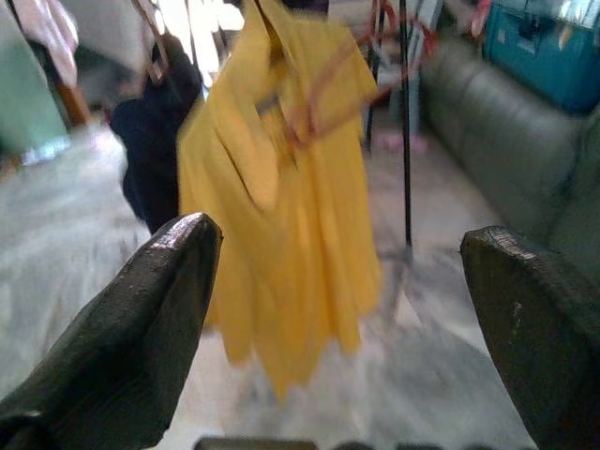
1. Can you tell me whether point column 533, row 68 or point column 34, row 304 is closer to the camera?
point column 533, row 68
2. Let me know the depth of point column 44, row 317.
roughly 110.6 cm
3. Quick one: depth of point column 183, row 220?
roughly 9.2 cm
